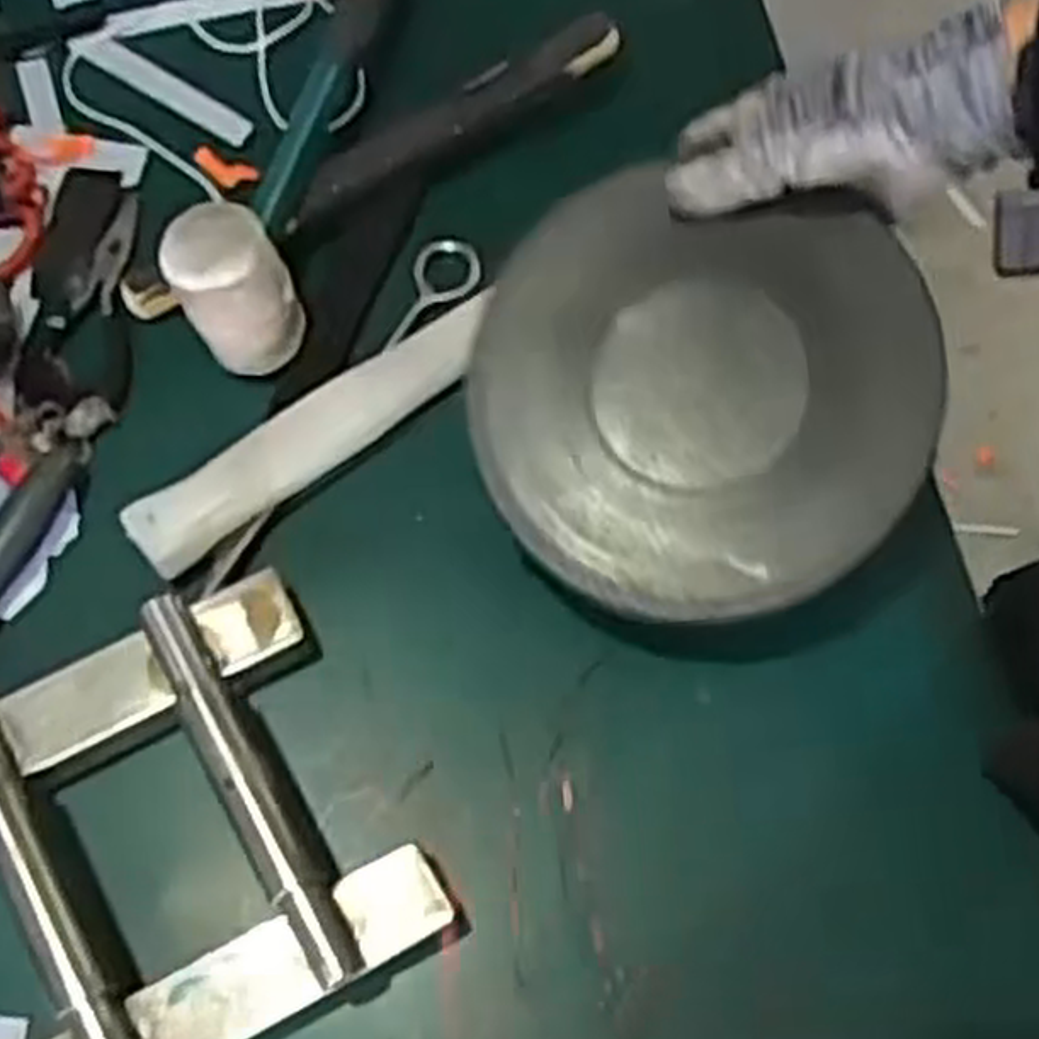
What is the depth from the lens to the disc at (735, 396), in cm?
54.1
